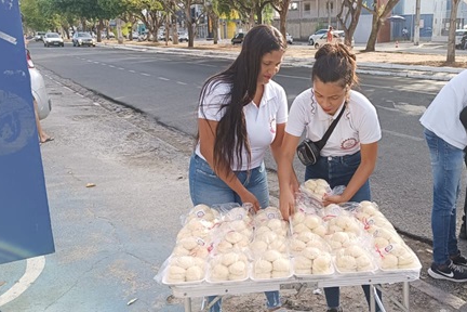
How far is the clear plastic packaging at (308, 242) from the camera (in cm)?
215.0
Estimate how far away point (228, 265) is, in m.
1.949
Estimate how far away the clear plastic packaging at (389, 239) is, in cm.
217.0
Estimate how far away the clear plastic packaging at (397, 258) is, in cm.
199.7
